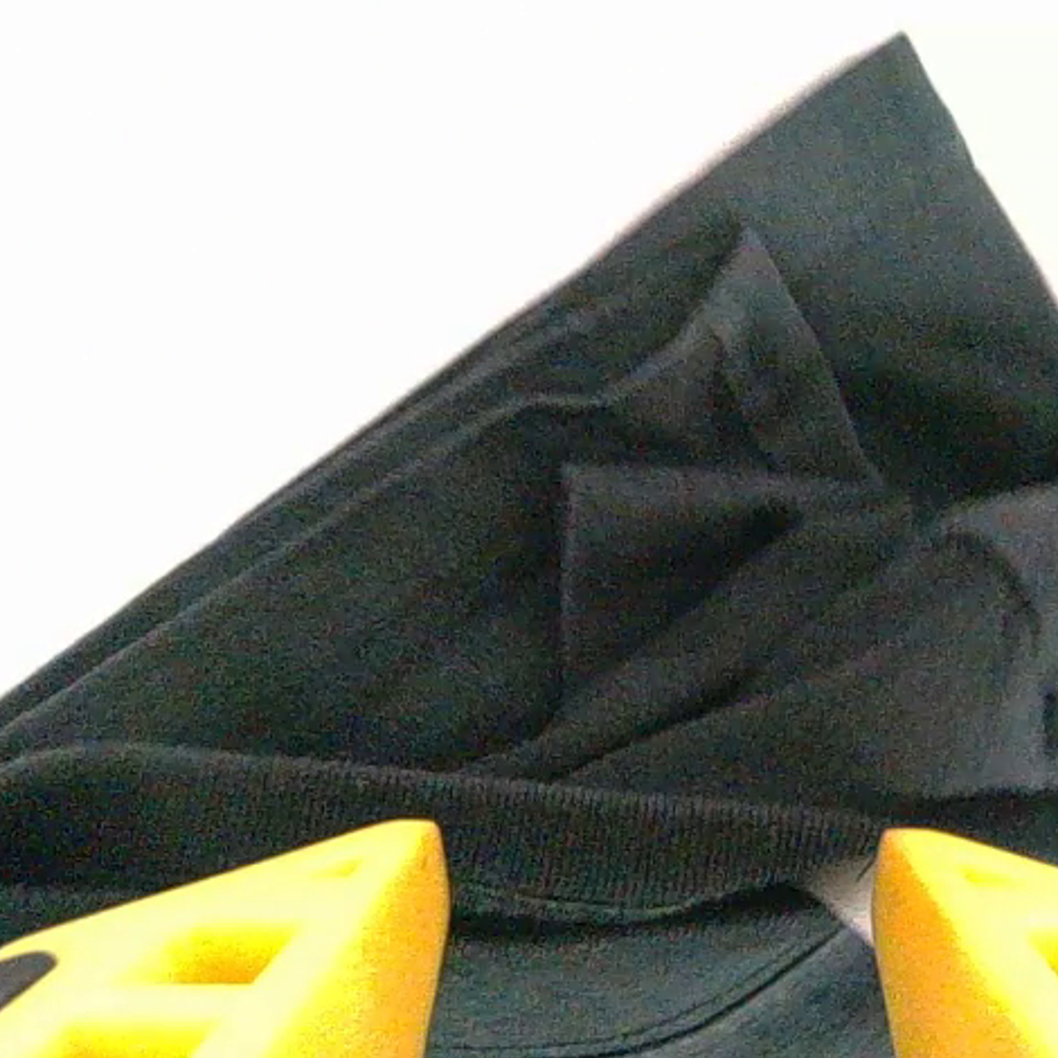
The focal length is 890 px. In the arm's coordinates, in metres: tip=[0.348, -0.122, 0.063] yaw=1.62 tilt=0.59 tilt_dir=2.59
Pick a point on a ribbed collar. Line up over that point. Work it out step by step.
Ribbed collar: pixel (626, 836)
Spot straight below the gripper: (644, 856)
Gap right in the image ≈ -0.002 m
Gap up in the image ≈ 0.002 m
Image right, in the arm's axes = (cos(yaw), sin(yaw)) = (cos(1.62), sin(1.62)) = (-0.049, 0.999)
Image up, in the arm's axes = (-sin(yaw), cos(yaw)) = (-0.999, -0.049)
Move = gap right * image right + gap up * image up = -0.002 * (-0.049, 0.999) + 0.002 * (-0.999, -0.049) = (-0.002, -0.002) m
Goal = tip + move = (0.348, -0.122) + (-0.002, -0.002) = (0.346, -0.124) m
Length of the move = sqrt((-0.002)^2 + (-0.002)^2) = 0.003 m
Already lined up (within 0.02 m)? 0.003 < 0.02, so yes
